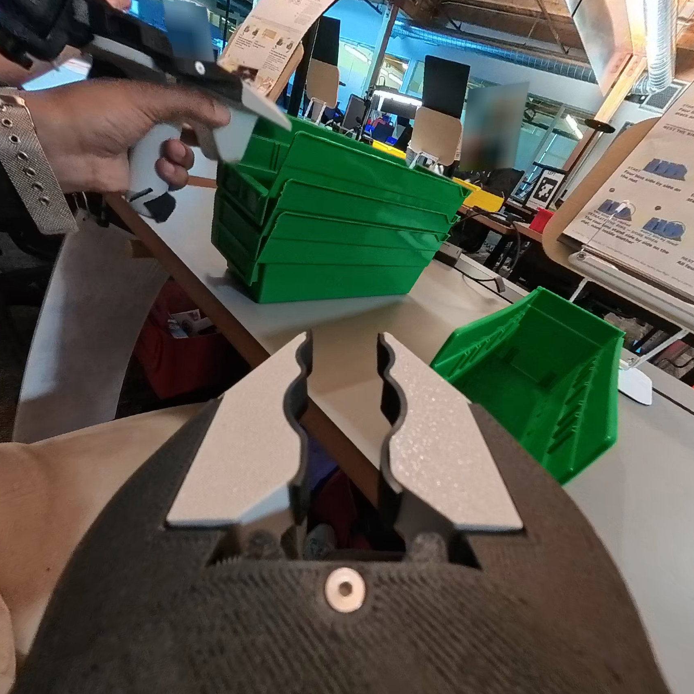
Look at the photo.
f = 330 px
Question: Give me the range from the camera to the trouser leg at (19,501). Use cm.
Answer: 22.3 centimetres.

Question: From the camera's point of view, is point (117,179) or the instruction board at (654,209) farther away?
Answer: The instruction board at (654,209).

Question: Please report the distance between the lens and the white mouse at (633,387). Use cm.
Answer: 52.9 centimetres.

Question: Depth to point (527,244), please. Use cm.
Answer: 196.3 centimetres.

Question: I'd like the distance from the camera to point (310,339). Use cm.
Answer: 13.2 centimetres.

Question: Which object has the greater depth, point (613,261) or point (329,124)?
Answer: Point (329,124).

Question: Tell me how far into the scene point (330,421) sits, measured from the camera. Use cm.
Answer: 25.4 centimetres.

